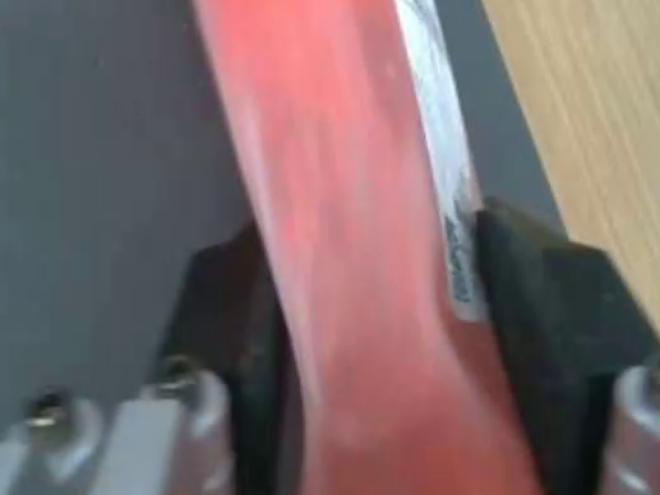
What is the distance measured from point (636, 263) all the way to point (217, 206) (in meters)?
0.190

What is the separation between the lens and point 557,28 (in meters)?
0.256

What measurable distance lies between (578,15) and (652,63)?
0.058 metres

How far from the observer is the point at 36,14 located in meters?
0.141

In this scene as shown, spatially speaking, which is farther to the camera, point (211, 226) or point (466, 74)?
point (466, 74)

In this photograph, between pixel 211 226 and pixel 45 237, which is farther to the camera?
pixel 211 226

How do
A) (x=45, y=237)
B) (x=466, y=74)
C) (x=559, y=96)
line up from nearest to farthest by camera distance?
(x=45, y=237) → (x=466, y=74) → (x=559, y=96)

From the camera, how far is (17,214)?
13.3cm

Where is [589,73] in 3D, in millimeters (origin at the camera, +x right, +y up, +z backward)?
(111, 56, -265)

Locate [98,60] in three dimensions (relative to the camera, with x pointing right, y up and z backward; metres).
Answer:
(-0.055, 0.033, -0.148)

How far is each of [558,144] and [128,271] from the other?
0.567 feet

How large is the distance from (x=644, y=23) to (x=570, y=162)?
0.096m

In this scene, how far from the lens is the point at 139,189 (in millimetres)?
148

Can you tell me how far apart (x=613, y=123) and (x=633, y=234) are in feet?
0.123

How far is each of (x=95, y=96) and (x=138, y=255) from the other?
3.0 centimetres

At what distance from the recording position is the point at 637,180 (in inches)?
10.76

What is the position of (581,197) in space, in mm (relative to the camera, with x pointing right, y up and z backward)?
(100, 15, -247)

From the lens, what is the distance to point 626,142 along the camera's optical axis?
272mm

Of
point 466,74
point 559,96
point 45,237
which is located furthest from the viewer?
point 559,96

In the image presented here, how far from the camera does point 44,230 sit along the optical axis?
0.443ft

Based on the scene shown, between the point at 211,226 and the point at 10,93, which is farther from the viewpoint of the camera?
the point at 211,226

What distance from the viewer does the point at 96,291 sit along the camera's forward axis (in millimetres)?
139

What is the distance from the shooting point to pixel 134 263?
0.145 meters
